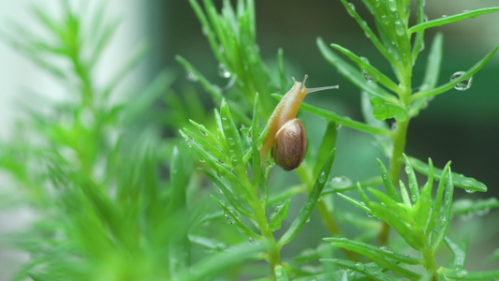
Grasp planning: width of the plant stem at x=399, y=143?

0.2 cm.

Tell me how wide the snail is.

0.7 cm.

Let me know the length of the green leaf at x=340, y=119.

2.2 cm.

